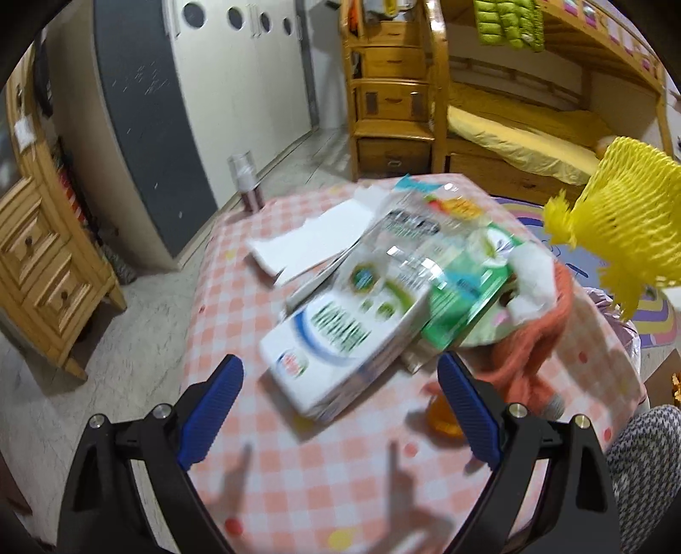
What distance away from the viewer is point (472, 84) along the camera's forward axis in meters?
1.651

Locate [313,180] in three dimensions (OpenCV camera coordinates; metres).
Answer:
(-0.154, -0.622, 1.426)

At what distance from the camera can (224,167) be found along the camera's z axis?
3.801 feet

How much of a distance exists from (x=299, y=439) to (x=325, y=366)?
0.061m

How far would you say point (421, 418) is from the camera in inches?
6.27

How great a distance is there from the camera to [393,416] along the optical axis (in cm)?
16.3

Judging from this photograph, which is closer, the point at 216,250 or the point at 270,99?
the point at 216,250

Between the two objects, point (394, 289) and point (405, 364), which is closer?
point (394, 289)

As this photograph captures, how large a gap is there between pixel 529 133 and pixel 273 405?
1.742 meters

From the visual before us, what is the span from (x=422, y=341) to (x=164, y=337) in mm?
891

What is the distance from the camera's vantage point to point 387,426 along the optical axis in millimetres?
159

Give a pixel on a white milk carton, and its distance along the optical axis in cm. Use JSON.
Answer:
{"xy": [341, 337], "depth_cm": 16.2}

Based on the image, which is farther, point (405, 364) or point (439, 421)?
point (405, 364)

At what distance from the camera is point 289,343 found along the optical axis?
6.60 inches

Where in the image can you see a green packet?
(464, 290)

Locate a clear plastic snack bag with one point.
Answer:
(417, 230)

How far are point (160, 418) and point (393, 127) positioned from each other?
1.522m

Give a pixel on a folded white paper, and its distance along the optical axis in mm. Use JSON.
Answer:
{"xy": [311, 243], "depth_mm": 302}

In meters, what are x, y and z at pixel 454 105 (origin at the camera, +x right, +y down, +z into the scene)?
(0.875, -1.398, 1.500)

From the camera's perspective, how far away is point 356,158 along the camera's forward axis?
128.9cm

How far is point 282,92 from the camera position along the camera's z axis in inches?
59.13

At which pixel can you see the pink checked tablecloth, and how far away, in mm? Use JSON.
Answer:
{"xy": [298, 469], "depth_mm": 142}
